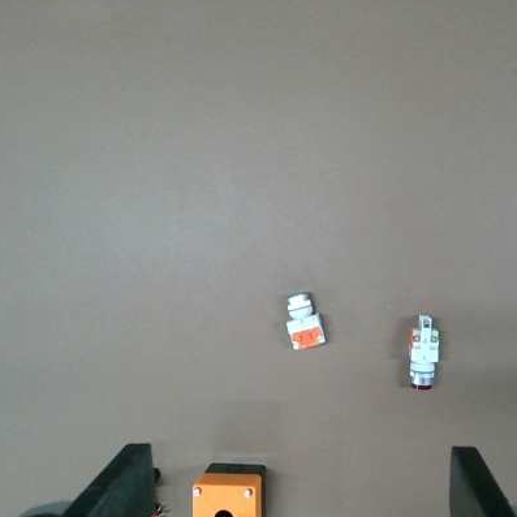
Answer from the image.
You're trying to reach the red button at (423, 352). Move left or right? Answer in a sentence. To grasp the red button at (423, 352), the jaws have to slide right.
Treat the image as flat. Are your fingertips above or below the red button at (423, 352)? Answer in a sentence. In the image, the fingertips are below the red button at (423, 352).
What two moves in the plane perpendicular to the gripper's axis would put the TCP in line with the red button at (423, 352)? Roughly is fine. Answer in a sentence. To line the gripper up with the red button at (423, 352) in its own frame, it should move 4 inches to the right and 2 inches down.
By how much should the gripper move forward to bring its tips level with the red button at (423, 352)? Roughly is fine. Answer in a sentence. Projected onto the approach axis, the distance from the fingertips to the red button at (423, 352) comes to 16 inches.
